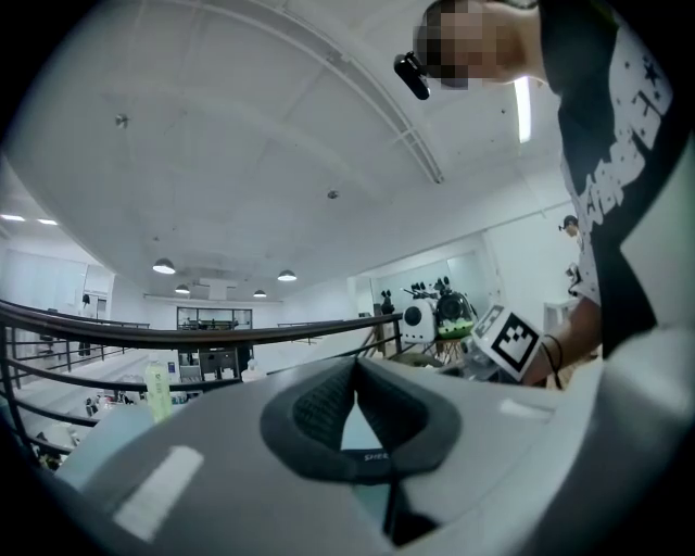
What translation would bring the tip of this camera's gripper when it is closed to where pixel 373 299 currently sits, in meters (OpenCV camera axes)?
(0.758, 0.740, 5.616)

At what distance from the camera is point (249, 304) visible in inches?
241.50

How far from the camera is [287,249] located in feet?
17.877

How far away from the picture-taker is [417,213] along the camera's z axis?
10.942ft

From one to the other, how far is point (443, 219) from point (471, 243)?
6.545 ft

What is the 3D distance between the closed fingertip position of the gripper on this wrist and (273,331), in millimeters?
772

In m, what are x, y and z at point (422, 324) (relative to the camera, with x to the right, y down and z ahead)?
(0.651, 0.432, 1.392)

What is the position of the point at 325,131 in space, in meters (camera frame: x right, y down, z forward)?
(-0.404, -2.246, 2.036)

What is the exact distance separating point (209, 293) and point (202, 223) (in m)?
3.251

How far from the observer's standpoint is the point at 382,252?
3874mm

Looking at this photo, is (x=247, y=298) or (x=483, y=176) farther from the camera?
(x=247, y=298)

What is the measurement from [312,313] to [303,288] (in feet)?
3.156

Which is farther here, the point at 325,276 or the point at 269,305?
the point at 269,305

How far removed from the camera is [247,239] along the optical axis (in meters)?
4.503

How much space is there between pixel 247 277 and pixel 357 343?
221.89 inches

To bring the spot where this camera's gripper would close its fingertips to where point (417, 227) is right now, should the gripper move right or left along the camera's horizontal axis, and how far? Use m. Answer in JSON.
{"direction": "right", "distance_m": 1.426}

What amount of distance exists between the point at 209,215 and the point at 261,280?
381.7cm

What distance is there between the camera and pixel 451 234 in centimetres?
286.7

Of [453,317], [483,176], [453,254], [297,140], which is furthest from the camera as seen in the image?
[453,254]

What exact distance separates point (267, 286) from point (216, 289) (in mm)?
2112

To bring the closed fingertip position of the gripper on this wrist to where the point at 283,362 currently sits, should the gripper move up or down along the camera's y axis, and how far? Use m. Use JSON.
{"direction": "down", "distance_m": 3.480}

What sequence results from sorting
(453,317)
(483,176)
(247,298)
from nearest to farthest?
(453,317) < (483,176) < (247,298)

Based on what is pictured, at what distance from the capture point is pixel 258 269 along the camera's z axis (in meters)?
6.291

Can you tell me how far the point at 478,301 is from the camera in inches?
156.69

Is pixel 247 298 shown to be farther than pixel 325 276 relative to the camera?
Yes

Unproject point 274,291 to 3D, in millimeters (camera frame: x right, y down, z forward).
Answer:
(-3418, 658, 6862)

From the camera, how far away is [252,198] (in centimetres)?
313.0
